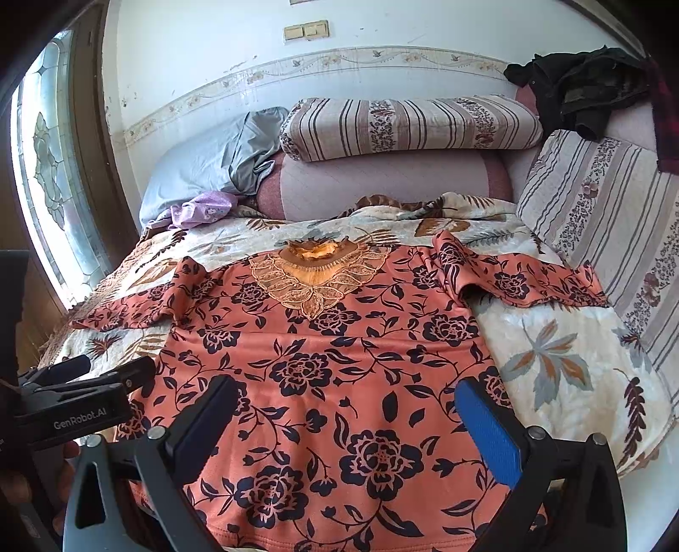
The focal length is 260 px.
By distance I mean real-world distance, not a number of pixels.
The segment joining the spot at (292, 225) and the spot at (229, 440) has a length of 58 cm.
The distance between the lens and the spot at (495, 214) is 61 cm.
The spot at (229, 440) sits 22 cm from the camera.
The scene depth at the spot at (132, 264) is 63 cm.
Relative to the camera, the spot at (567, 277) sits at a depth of 38 cm.
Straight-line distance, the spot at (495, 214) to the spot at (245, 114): 92 cm.
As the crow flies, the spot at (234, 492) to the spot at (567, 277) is 63 cm.
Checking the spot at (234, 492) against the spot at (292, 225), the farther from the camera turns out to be the spot at (292, 225).
